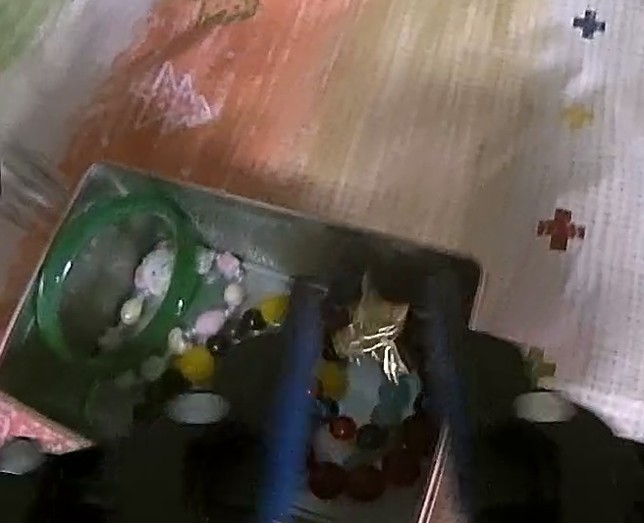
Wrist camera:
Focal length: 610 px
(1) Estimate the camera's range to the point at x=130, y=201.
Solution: 205 mm
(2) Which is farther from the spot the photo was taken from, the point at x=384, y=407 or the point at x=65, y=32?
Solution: the point at x=65, y=32
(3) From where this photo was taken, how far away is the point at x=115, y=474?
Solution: 71 mm
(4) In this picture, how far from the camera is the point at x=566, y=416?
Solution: 79 mm
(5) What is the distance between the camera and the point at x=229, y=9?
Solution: 296 mm
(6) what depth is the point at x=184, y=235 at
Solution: 240 mm
